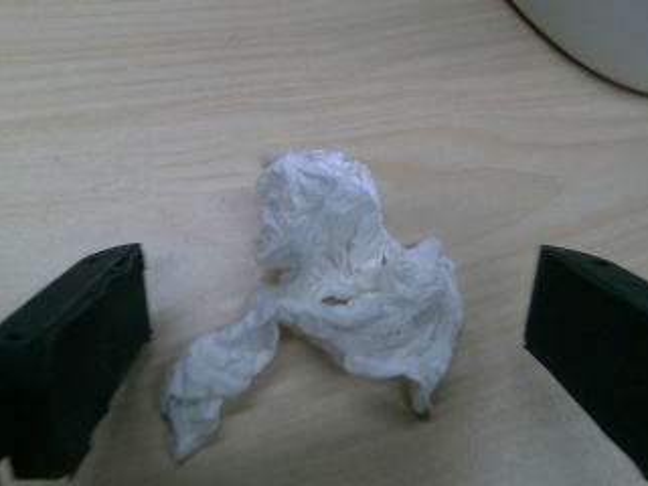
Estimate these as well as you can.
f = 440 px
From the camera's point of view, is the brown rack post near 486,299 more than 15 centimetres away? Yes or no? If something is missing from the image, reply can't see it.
can't see it
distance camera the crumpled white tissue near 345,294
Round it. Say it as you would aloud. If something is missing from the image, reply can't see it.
Eleven centimetres.
